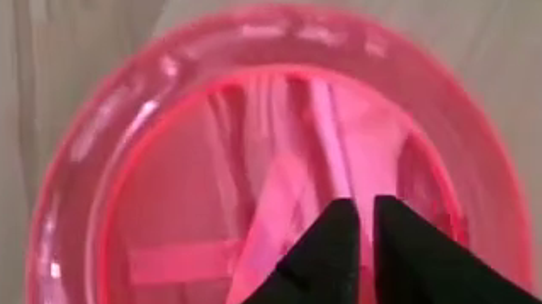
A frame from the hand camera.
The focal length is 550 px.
### Compared with point (x=92, y=84), is point (x=233, y=33) farther from the camera?
A: No B: Yes
A

### Compared with point (x=418, y=250), is point (x=510, y=92) farther from the camera?
A: Yes B: No
A

### the depth at point (x=476, y=109)?
A: 16.7 centimetres B: 11.7 centimetres
A

### What distance separates point (x=418, y=250) from point (x=92, y=84)?
A: 33.7 centimetres B: 14.8 centimetres C: 9.8 centimetres D: 22.3 centimetres
D

### 13 centimetres: is point (x=231, y=116) farther than that from the camera?
A: Yes B: No
A

